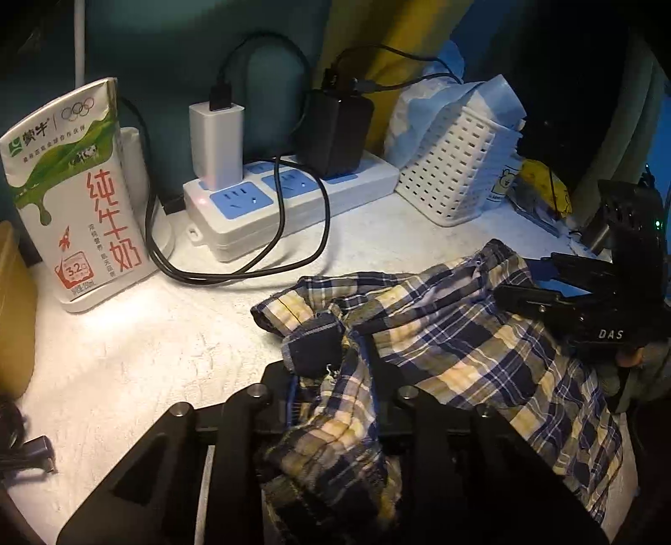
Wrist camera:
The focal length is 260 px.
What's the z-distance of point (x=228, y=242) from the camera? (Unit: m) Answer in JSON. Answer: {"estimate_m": 0.138}
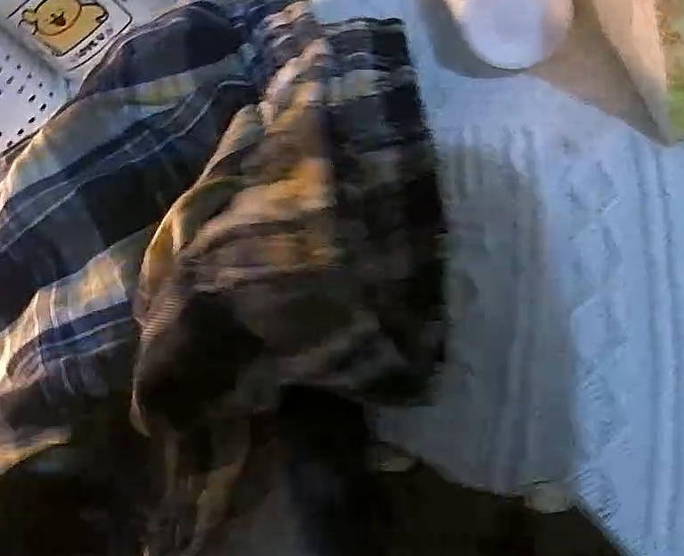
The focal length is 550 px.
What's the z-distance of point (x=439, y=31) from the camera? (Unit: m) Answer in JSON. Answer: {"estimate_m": 0.159}
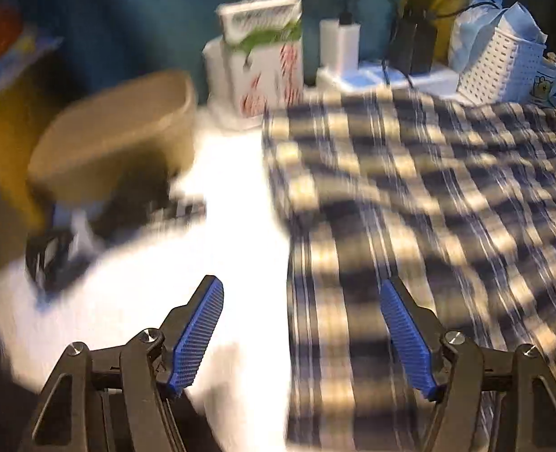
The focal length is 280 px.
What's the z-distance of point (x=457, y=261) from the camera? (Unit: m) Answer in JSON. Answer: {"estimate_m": 0.137}
